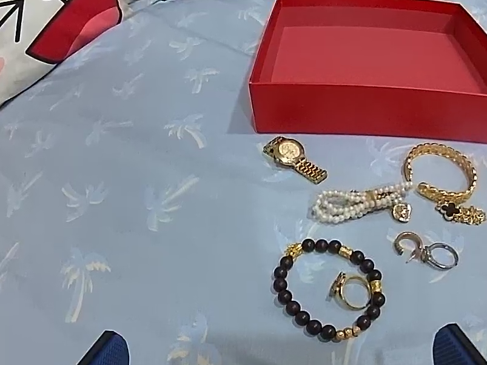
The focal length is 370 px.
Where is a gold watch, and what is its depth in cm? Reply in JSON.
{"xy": [291, 157], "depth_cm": 27.1}
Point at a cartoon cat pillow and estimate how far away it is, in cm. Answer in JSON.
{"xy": [4, 27], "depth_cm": 36.0}
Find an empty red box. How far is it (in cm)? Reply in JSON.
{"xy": [390, 123], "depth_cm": 28.4}
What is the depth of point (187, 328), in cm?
20.0
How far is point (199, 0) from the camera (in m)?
0.51
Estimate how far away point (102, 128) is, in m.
0.34
